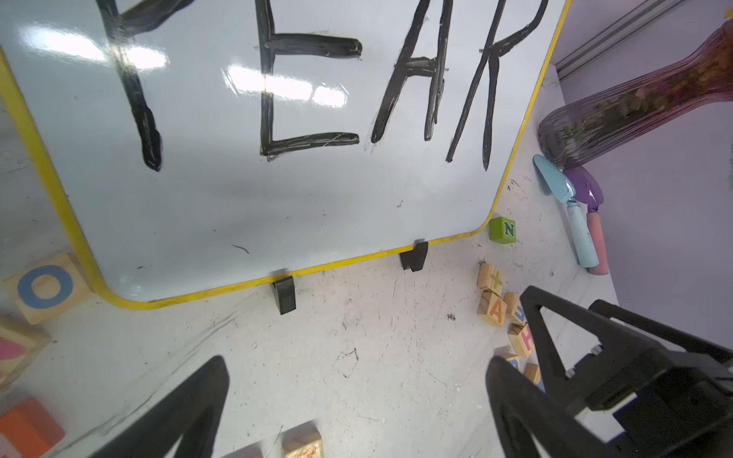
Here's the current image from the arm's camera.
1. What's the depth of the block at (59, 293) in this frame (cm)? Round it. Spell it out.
Sixteen centimetres.
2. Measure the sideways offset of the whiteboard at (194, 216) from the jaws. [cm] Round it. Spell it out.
Left ten centimetres.
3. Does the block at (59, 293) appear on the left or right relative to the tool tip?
Left.
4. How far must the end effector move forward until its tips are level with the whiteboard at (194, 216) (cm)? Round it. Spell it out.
Eight centimetres.
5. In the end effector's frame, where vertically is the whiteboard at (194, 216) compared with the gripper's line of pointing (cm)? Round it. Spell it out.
Up two centimetres.
